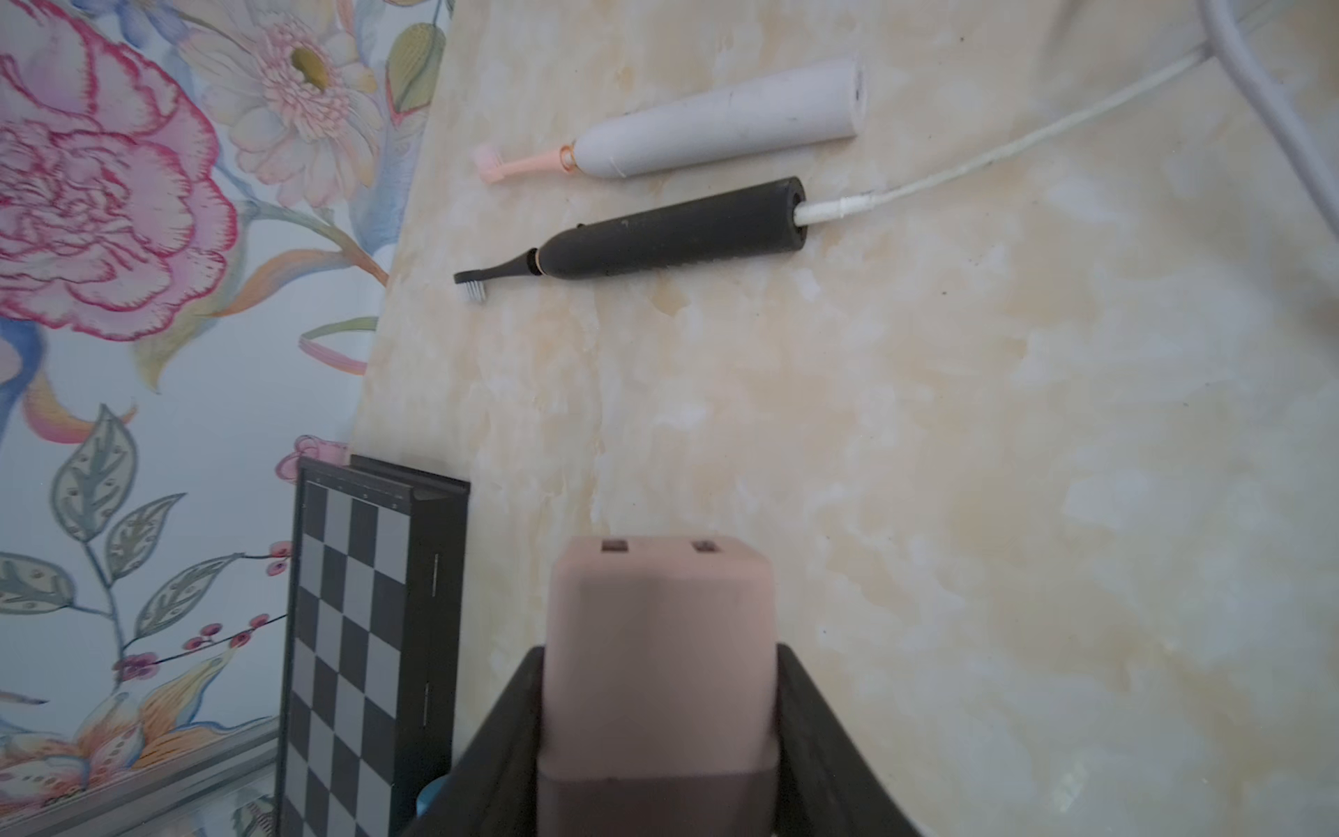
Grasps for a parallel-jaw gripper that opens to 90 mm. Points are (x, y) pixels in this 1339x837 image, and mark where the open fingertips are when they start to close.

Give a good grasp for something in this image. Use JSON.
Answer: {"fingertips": [[604, 217], [621, 101]]}

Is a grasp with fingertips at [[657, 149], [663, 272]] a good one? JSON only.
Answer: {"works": false, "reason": "blocked"}

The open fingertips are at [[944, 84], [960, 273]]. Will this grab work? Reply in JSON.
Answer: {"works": false, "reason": "off_balance"}

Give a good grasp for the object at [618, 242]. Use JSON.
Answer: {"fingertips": [[623, 303], [628, 208]]}

